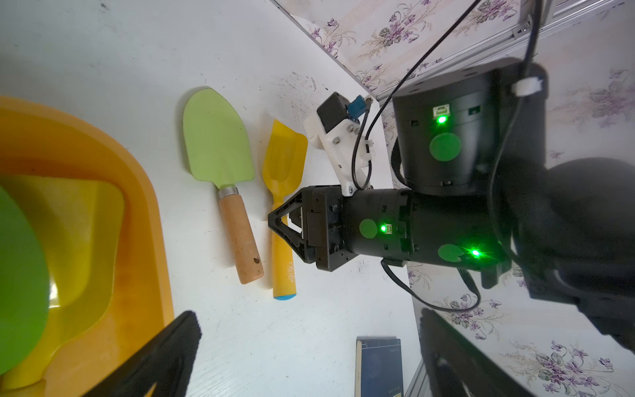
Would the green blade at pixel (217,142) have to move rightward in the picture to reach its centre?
Yes

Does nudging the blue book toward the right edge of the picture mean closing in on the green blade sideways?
No

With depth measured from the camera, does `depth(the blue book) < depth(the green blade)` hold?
No

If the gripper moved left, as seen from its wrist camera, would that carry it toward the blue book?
No

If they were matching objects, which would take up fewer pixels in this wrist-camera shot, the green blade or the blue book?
The blue book

